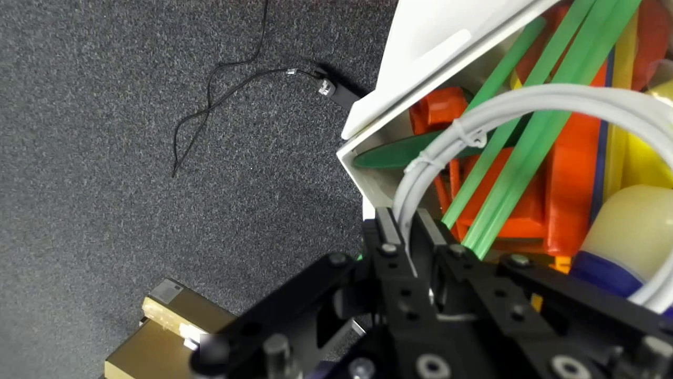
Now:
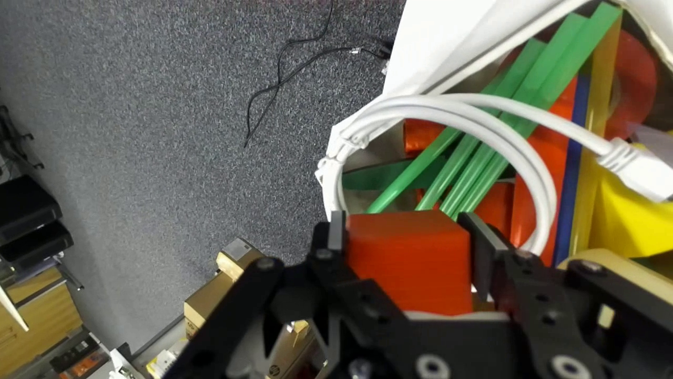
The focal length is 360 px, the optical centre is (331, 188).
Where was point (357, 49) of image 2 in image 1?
[293, 70]
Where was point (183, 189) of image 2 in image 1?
[96, 231]
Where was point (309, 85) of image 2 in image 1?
[242, 108]
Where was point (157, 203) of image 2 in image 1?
[62, 252]
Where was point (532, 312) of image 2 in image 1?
on the gripper
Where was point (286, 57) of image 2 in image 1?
[216, 81]
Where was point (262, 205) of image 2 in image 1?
[194, 238]
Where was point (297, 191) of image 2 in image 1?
[234, 219]
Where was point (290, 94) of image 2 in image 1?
[222, 118]
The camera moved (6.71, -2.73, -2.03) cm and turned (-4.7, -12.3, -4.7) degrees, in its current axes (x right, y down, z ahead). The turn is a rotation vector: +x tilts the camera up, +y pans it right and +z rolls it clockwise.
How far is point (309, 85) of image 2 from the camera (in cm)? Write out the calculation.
In image 1: (242, 108)
Lens distortion: small
Without the rotation = (242, 108) rotated by (4.7, 12.3, 4.7) degrees = (328, 75)
Parallax in x = 328 - 309 = 19 px
Pixels from centre = 328 - 331 = -3 px
Depth = (focal length * move right - pixels from centre * move ahead) / parallax = (360 * 6.71 - (-3) * (-2.03)) / 19 = (2415.6 - 6.09) / 19 = 2409.51 / 19 = 126.8 cm
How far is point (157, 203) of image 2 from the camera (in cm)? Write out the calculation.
In image 1: (62, 252)
Lens distortion: small
Without the rotation = (62, 252) rotated by (4.7, 12.3, 4.7) degrees = (166, 200)
Parallax in x = 166 - 157 = 9 px, too small to triangulate
Depth ~ 236.7 cm
